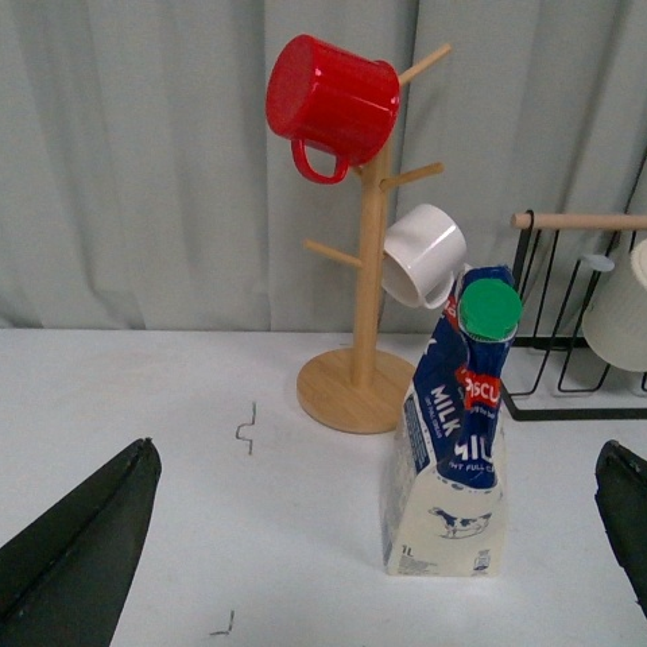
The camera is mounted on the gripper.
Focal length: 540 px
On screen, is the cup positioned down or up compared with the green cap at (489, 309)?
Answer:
up
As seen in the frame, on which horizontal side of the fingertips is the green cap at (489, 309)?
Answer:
right
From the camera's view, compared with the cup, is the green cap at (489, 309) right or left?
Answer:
right
